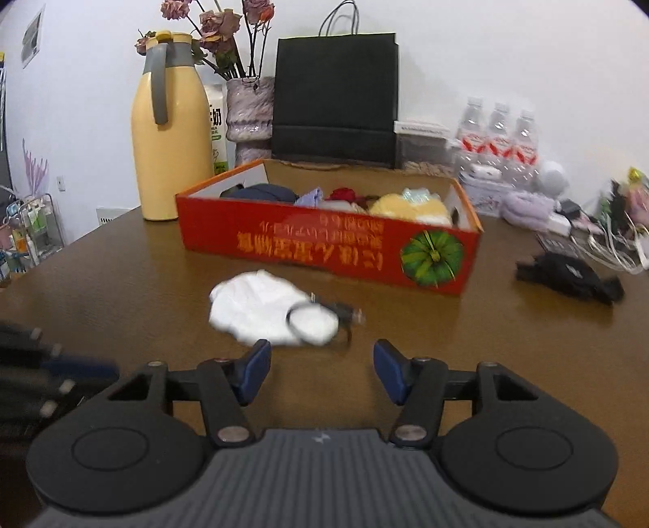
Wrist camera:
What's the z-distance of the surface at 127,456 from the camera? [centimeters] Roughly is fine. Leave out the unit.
4
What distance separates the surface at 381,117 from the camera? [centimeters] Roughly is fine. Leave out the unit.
50
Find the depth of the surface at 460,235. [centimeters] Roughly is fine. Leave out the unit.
24
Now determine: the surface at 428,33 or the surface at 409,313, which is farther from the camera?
surface at 428,33
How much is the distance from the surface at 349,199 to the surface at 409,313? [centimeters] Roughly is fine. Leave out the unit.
23
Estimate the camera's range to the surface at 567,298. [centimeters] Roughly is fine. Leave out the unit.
27
